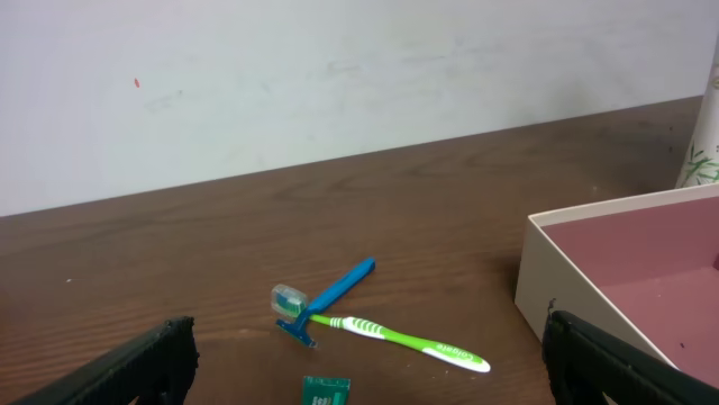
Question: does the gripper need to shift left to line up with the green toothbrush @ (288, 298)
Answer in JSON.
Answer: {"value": true}

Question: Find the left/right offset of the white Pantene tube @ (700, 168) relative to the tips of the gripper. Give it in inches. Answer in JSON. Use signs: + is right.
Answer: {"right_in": 12.3}

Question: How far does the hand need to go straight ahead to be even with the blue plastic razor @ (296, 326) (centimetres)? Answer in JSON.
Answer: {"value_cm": 15.9}

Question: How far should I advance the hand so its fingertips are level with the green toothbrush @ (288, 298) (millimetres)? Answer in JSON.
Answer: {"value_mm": 179}

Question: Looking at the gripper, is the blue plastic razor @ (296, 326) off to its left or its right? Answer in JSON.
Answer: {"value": "left"}

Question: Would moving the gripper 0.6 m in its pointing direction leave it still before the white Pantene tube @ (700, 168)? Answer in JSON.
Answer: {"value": false}

